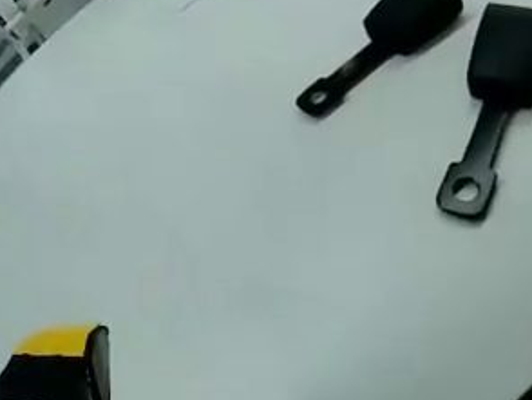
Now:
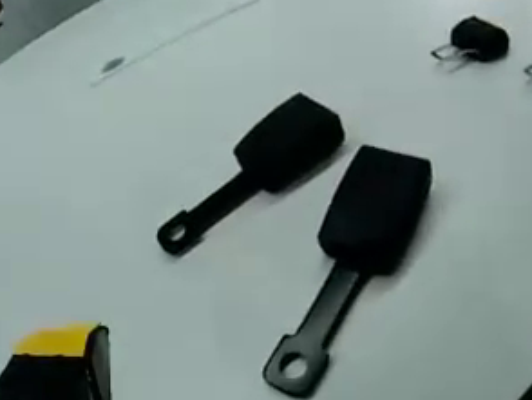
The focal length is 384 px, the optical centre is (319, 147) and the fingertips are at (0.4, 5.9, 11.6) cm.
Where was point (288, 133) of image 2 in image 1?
[413, 4]
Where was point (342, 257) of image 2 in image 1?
[488, 97]
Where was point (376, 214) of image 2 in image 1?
[515, 54]
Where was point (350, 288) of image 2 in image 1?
[502, 120]
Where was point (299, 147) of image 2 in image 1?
[426, 14]
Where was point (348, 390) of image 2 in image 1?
[519, 207]
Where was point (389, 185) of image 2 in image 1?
[522, 32]
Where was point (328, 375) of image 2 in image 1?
[498, 196]
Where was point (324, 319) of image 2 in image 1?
[486, 145]
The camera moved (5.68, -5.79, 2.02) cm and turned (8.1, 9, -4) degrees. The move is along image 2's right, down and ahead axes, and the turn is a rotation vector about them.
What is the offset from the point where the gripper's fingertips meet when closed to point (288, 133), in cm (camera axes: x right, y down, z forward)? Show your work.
Same point in image 1: (413, 4)
Lens distortion: too large to triangulate
Estimated depth ≈ 27.3 cm
Right of the camera = (x - centre x) * depth / focal length = (288 - 319) * 27.3 / 384 = -2.2 cm
Down from the camera = (y - centre y) * depth / focal length = (133 - 147) * 27.3 / 384 = -1.0 cm
Offset = (right, down, depth) - fingertips = (-2.2, -1.0, 27.3) - (0.4, 5.9, 11.6) = (-2.6, -6.9, 15.7) cm
Between the fingers? no
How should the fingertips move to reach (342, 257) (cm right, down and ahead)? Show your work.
Same point in image 1: (488, 97)
Lens distortion: too large to triangulate
Estimated depth ≈ 20.9 cm
Right of the camera ≈ 1.3 cm
Down from the camera ≈ 6.2 cm
Offset = (right, down, depth) - fingertips = (1.3, 6.2, 20.9) - (0.4, 5.9, 11.6) = (0.9, 0.3, 9.3) cm
Between the fingers? no
